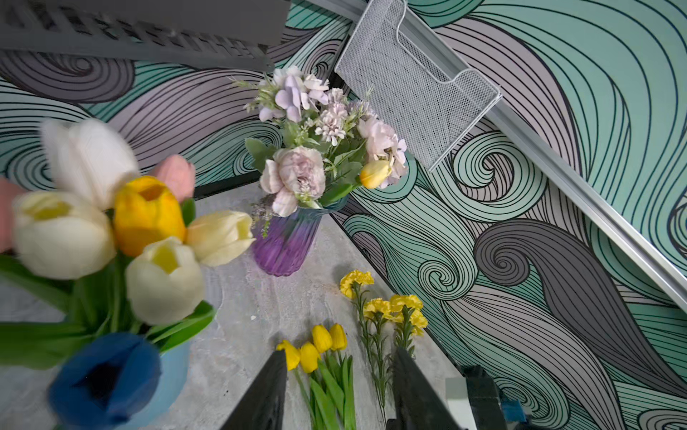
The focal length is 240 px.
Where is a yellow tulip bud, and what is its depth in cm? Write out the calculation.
Pixel: (375, 172)
Edges: (362, 184), (386, 160)
Span in the image = √((386 - 362)² + (184 - 160)²) = 34 px
True span ≈ 4.4 cm
Distance = focal length × true span / span in the image = 240 × 4.4 / 34 = 31.1 cm
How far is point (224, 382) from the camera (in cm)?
35.4
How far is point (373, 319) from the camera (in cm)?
52.6
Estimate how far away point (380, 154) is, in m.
0.335
